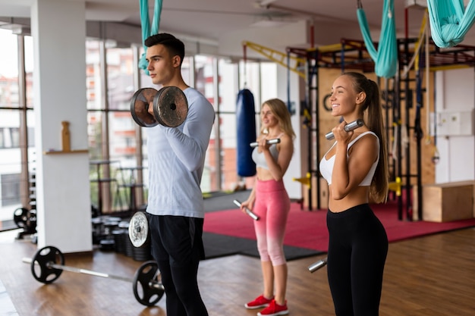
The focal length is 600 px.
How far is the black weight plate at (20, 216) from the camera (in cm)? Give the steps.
Edge pixels: (21, 207), (21, 228)
Real size ≈ 26.5 cm
Apparent size = 228 - 207 = 21 px
Depth = focal length * real size / apparent size = 600 * 26.5 / 21 = 757.1 cm
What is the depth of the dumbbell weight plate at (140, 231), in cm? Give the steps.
Edge pixels: (137, 211), (139, 247)
Real size ≈ 17.3 cm
Apparent size = sqrt((139 - 137)^2 + (247 - 211)^2) = 36 px
Depth = focal length * real size / apparent size = 600 * 17.3 / 36 = 288.3 cm
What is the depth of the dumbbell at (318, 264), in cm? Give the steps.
Edge pixels: (308, 270), (327, 260)
Real size ≈ 9.6 cm
Apparent size = sqrt((327 - 308)^2 + (270 - 260)^2) = 21 px
Depth = focal length * real size / apparent size = 600 * 9.6 / 21 = 274.3 cm
